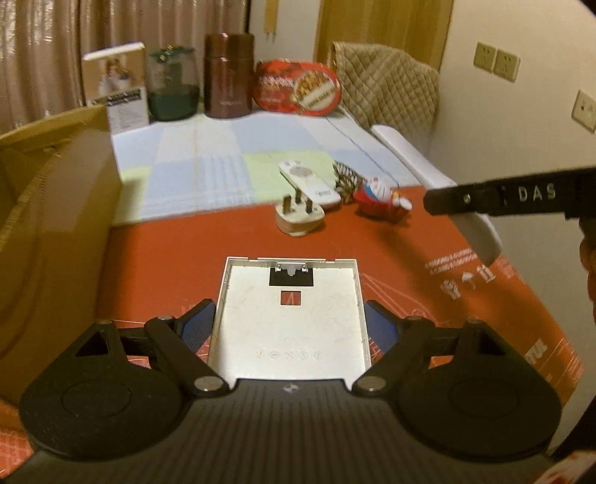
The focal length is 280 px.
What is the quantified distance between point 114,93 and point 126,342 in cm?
56.5

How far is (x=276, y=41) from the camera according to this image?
2.794 ft

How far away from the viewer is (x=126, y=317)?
0.206 meters

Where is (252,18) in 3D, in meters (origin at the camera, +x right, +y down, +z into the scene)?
(-0.185, -1.060, 1.038)

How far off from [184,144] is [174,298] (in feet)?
1.087

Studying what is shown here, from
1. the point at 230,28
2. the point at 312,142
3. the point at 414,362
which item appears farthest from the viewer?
the point at 230,28

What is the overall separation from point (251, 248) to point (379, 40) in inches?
29.85

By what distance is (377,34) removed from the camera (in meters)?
0.630

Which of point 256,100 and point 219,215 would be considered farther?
point 256,100

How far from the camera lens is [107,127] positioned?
0.905 ft

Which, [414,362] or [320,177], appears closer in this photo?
[414,362]

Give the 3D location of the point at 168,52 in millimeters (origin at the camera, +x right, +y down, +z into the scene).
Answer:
(-254, -382, 444)

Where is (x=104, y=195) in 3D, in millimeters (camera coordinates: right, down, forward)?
(-217, -48, 270)

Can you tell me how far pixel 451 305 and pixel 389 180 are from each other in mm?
241

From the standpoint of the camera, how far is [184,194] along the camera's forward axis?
13.64 inches

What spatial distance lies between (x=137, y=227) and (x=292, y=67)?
1.633ft

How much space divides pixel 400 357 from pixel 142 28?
1.609 metres

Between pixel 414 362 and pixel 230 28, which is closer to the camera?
pixel 414 362

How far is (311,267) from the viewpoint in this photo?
0.181m

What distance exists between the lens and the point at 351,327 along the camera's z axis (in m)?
0.148

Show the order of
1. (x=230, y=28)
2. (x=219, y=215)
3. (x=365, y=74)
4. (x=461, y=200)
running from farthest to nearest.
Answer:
(x=230, y=28)
(x=365, y=74)
(x=219, y=215)
(x=461, y=200)

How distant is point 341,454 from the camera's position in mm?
39

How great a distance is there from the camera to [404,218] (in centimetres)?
35.3
